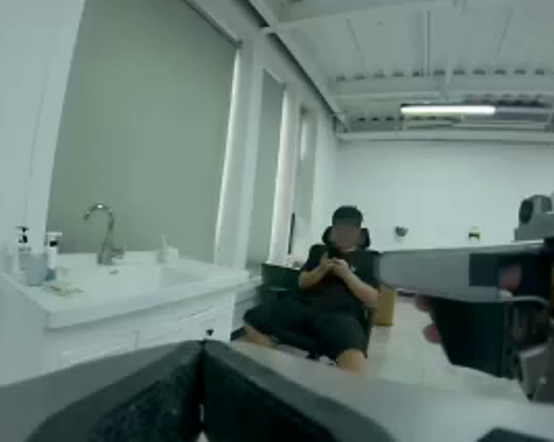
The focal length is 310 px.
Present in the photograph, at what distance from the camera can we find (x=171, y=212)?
1.937 meters

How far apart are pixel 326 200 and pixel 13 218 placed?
427.5 cm

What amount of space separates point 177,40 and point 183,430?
2.192m

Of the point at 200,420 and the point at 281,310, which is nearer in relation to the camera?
the point at 200,420

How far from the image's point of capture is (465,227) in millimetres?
4478

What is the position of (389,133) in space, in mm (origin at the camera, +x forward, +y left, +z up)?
(4682, -1724, 1280)

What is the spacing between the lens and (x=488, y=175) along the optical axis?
14.296ft

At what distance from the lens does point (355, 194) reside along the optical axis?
196.15 inches

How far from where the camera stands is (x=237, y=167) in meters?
2.458

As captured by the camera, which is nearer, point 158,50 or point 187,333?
point 187,333

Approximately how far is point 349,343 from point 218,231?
4.312 ft

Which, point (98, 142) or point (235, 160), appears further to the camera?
point (235, 160)

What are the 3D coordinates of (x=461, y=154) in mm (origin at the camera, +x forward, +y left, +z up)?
(4494, -2776, 923)

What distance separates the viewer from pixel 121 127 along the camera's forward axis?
1480 millimetres

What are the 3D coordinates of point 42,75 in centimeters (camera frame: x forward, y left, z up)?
(88.8, 86.2, 54.7)

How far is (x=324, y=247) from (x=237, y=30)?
1.850 metres

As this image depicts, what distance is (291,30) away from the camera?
2611 millimetres

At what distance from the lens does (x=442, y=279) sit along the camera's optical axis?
0.189 meters

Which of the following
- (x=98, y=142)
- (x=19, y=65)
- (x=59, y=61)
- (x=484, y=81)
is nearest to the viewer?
(x=19, y=65)

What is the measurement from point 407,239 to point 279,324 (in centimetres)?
351.3

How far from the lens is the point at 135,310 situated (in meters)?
0.861

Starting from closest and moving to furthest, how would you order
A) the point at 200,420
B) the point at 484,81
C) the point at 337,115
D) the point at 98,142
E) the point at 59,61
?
the point at 200,420 → the point at 59,61 → the point at 98,142 → the point at 484,81 → the point at 337,115

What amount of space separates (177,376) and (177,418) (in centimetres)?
1.5
